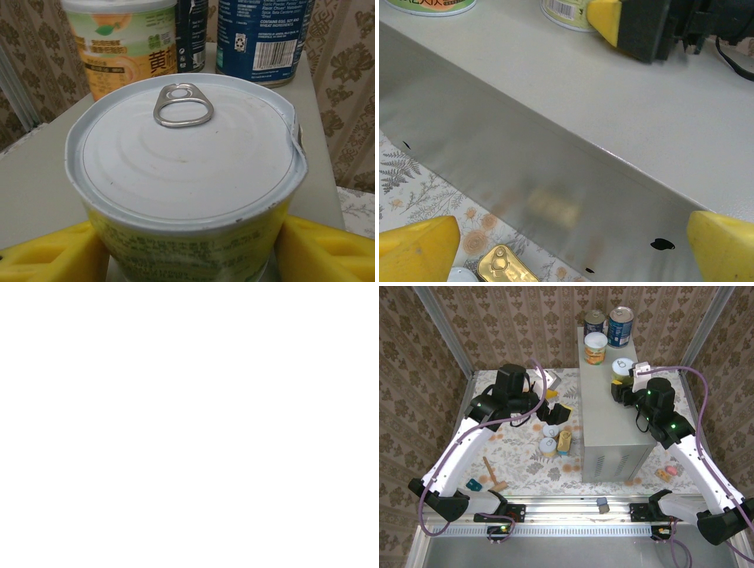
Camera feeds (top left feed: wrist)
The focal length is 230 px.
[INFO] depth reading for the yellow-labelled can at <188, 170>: 6 cm
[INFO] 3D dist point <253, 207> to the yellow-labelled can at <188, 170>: 2 cm
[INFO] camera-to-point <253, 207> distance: 5 cm
